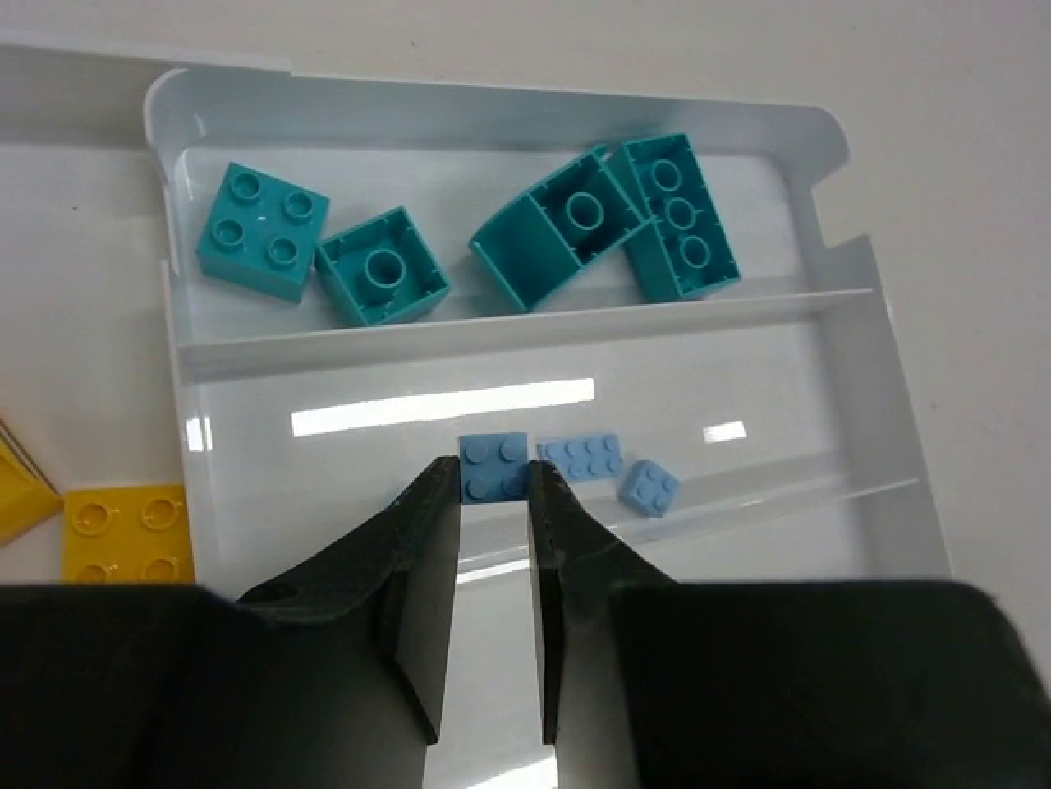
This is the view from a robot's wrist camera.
To push the yellow-orange lego at (125, 533) off the farther of the photo's left and right edges, which side of it do I poke, right or left?
Left
Tap the blue brick at (265, 222) on its left side, camera view. Does the blue brick at (265, 222) end up farther or closer, relative to the tiny light blue cube at (647, 492)?
Closer
A robot computes the horizontal offset from the yellow-orange lego at (125, 533) to the tiny light blue cube at (647, 492) in image pixels, with x increasing rightward. Is that offset positive or negative?
Positive
Would it be a mistake to say the tiny light blue cube at (647, 492) is bigger than the blue brick at (265, 222)?
Yes
Discarding the one that sits lower in the picture, which of the tiny light blue cube at (647, 492) or the blue brick at (265, 222) is kept?
The blue brick
